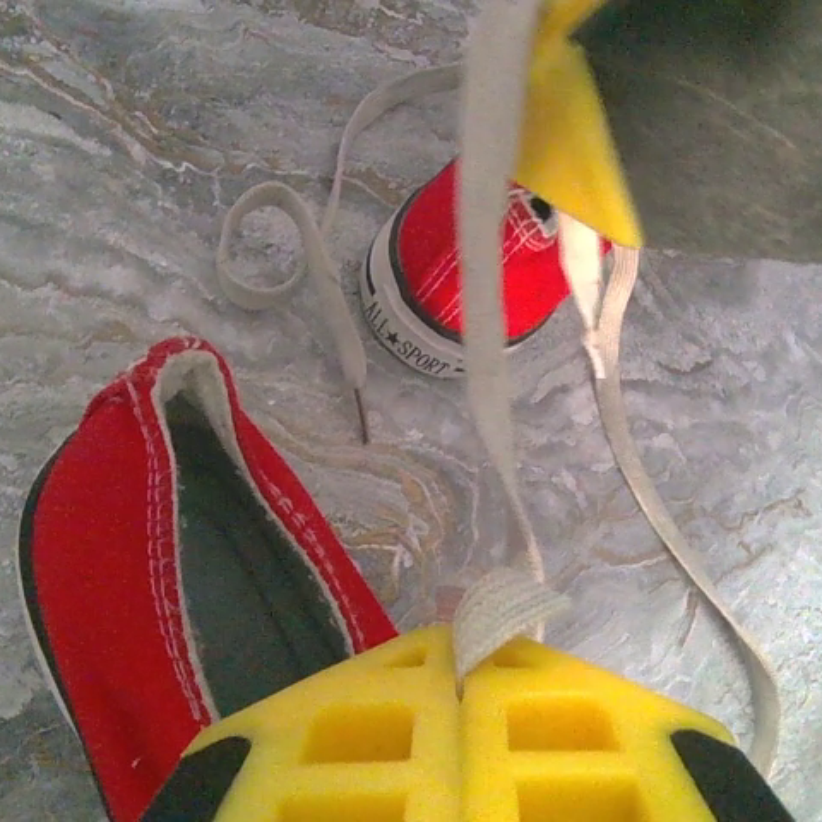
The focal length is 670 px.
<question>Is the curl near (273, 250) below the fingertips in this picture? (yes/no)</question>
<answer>no</answer>
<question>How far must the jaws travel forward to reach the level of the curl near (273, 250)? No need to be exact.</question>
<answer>roughly 0.16 meters</answer>
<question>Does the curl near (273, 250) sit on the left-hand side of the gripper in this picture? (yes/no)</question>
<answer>yes</answer>
